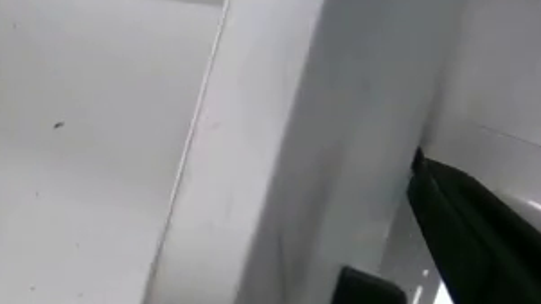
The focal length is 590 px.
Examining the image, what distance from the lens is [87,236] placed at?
32.5 cm

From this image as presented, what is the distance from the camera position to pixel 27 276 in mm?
332

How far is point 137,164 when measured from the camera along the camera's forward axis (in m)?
0.322

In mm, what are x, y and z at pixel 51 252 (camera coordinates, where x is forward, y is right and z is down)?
(330, -131, 59)

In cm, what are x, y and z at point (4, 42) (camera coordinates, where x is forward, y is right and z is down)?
(35.3, -16.7, -7.1)

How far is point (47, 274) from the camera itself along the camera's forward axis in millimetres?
329

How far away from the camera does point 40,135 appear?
0.339 meters

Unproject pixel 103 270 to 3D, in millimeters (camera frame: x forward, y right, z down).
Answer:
(321, -95, 67)

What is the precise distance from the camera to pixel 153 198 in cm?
31.9

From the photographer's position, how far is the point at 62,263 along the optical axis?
328mm

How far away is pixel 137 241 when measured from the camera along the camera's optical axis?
0.318 metres

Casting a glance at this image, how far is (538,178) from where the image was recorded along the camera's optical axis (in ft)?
1.218
